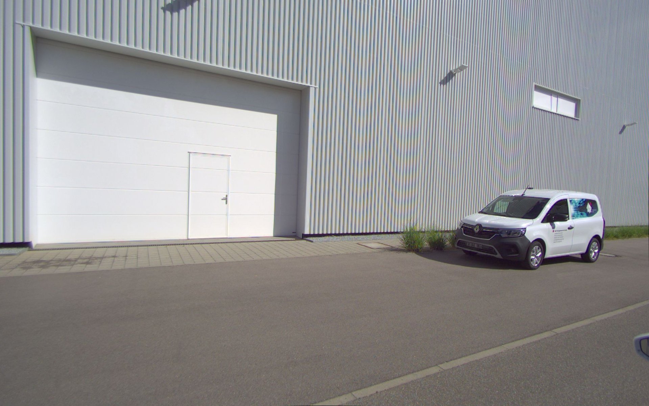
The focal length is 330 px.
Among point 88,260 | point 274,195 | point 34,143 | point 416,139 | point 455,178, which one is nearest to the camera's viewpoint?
point 88,260

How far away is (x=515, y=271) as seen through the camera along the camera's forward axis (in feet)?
23.0

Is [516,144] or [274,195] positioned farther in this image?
[516,144]

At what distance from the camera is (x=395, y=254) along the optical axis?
8073 mm

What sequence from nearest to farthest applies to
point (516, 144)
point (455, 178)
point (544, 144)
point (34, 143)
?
point (34, 143) < point (455, 178) < point (516, 144) < point (544, 144)

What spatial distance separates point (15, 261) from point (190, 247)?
121 inches

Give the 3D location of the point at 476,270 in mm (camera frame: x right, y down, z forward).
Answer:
(3171, 1325, 7044)

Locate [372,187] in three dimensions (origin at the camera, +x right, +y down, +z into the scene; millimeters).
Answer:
(1526, -579, 11189)

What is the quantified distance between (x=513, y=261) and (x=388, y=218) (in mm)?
4324

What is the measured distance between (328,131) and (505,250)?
5787 millimetres

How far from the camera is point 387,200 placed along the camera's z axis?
11511 mm

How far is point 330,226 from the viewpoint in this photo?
10.4m

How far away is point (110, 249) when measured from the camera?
7375mm

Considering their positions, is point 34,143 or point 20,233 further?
point 34,143

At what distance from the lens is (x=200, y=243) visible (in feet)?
28.6

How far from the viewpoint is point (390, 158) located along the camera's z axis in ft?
37.7

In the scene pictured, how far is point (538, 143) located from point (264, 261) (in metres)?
15.0

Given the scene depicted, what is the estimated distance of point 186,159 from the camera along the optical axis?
889 centimetres

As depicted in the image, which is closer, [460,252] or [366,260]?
[366,260]

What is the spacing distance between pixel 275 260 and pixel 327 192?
12.4 ft

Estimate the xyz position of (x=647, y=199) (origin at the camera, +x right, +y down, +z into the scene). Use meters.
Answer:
(21.93, -0.39, 22.75)

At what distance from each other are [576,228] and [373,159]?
5.85 meters

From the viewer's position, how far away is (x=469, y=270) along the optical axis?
22.7 feet
